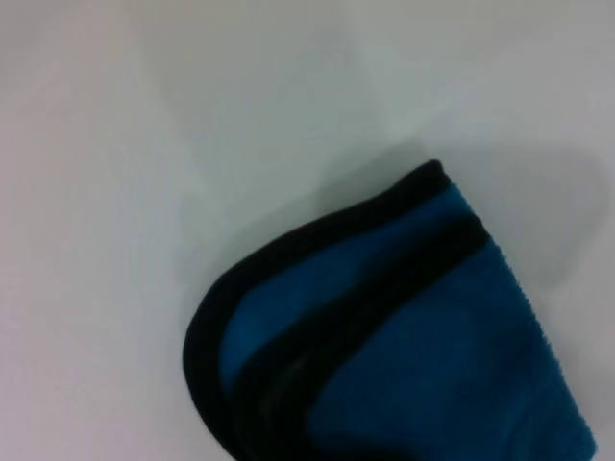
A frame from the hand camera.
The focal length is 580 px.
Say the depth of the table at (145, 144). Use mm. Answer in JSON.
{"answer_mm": 179}
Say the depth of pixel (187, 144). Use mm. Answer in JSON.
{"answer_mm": 182}
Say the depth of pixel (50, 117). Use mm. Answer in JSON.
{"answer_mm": 172}
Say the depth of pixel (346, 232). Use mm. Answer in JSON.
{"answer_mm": 194}
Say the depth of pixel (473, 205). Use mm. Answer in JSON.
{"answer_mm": 209}
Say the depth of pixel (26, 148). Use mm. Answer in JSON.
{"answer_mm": 172}
